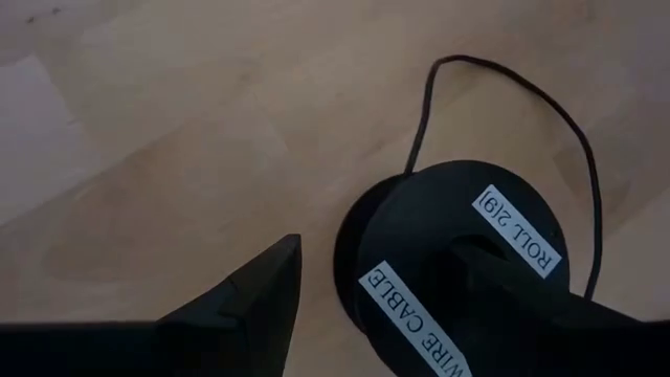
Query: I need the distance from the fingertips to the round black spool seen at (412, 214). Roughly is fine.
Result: 1 inch
